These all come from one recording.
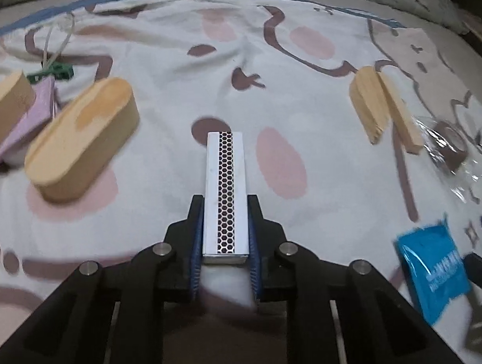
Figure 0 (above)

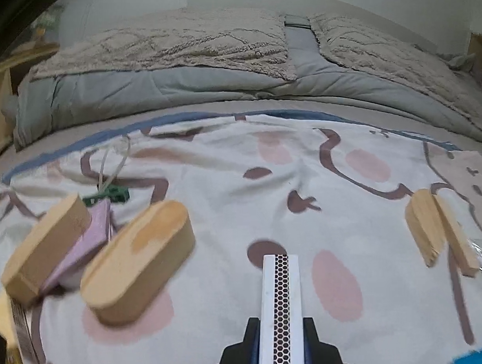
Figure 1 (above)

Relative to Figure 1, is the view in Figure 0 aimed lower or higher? lower
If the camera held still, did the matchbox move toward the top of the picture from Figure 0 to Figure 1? no
